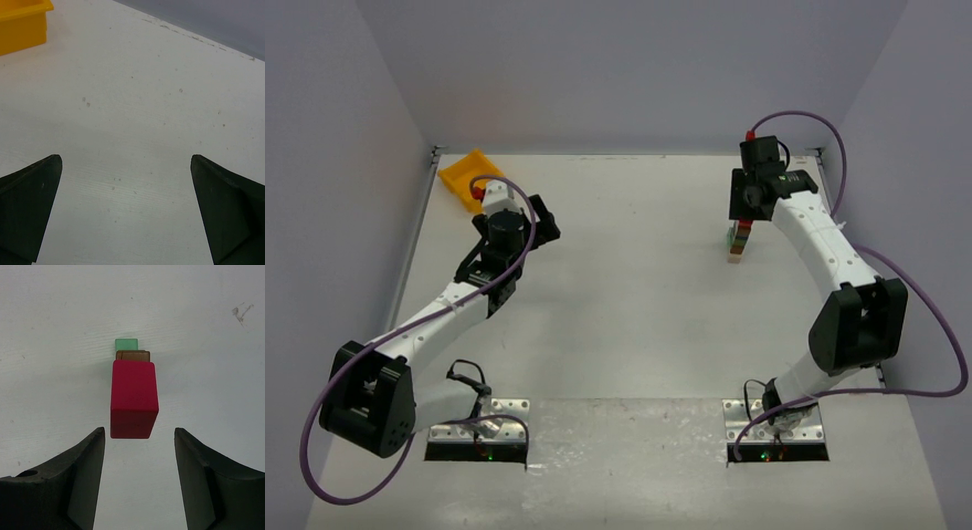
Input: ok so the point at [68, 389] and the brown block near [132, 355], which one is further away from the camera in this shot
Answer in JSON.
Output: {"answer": "point at [68, 389]"}
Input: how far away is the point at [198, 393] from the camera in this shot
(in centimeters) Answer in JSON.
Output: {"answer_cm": 33.5}
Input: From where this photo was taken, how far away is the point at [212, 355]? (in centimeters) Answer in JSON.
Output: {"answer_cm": 32.7}
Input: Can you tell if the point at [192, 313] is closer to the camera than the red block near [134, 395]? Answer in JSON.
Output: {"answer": false}
